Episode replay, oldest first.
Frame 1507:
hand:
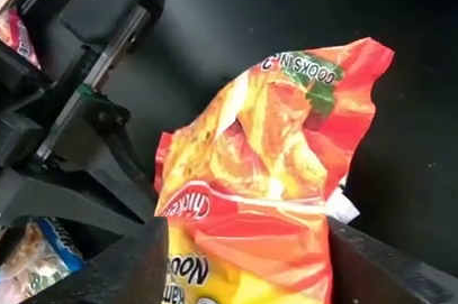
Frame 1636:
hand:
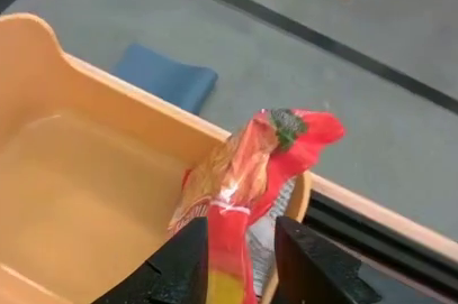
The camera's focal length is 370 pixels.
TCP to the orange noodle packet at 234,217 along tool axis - 1.9 cm
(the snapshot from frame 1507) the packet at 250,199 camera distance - 10.2 cm
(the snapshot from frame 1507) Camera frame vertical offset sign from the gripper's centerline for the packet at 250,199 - Up
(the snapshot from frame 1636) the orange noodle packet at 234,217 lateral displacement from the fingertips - Left: 0.4 cm
